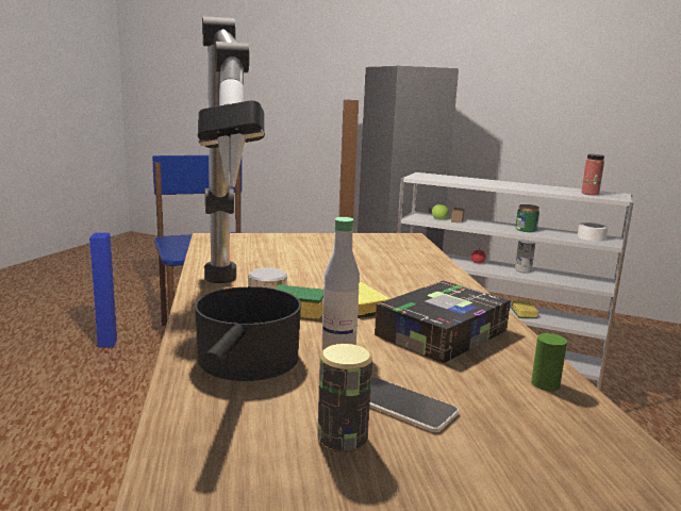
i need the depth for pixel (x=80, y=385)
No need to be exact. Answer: 2.48 m.
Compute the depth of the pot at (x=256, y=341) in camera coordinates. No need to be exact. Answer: 0.93 m.
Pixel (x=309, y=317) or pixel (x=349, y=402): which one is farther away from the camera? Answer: Pixel (x=309, y=317).
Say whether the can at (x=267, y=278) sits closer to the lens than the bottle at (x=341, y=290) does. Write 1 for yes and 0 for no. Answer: 0
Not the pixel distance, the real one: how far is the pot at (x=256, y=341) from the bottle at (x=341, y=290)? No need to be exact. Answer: 0.17 m.
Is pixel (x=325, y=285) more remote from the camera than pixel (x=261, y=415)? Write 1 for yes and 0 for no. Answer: 1
